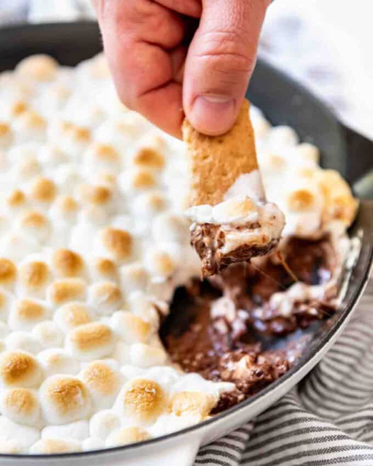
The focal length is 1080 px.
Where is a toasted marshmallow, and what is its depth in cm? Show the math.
Position in the image: (64, 399)
Edges: (40, 387), (90, 411)
Size in the image = √((90 − 40)² + (411 − 387)²) = 55 px
Physical size ≈ 2.0 cm
Depth = focal length × physical size / size in the image = 1080 × 2.0 / 55 = 39.3 cm
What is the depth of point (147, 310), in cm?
44.1
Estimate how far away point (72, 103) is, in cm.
53.3
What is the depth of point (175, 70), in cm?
44.4
